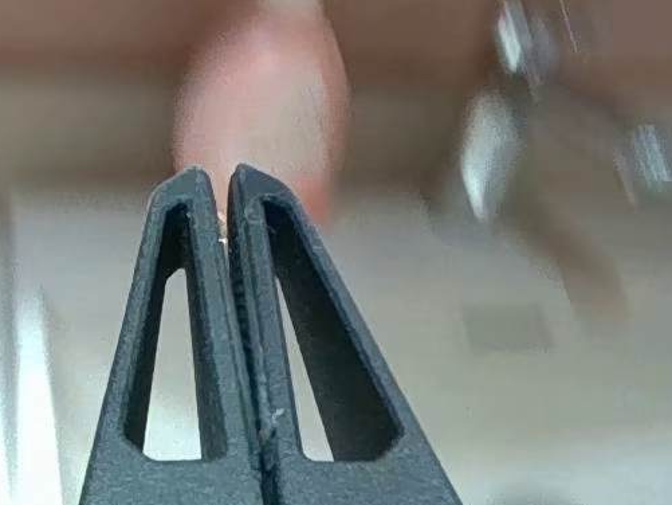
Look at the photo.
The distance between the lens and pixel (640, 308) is 60.9 centimeters.
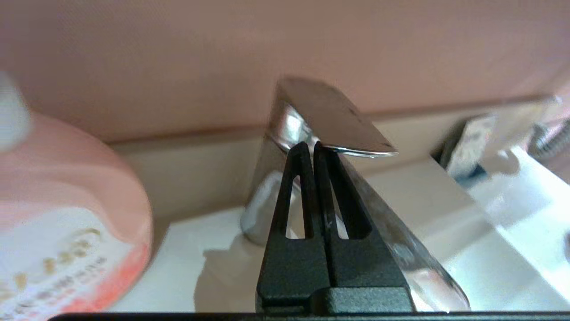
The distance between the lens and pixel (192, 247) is 26.8 centimeters.
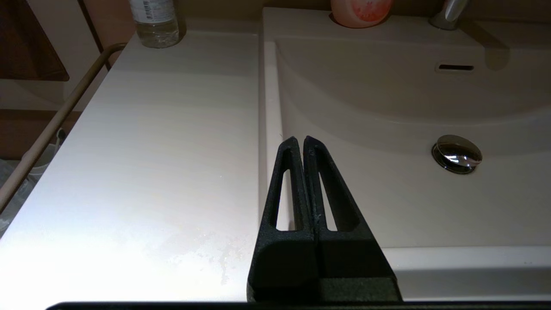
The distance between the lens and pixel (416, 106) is 47.4 centimeters.
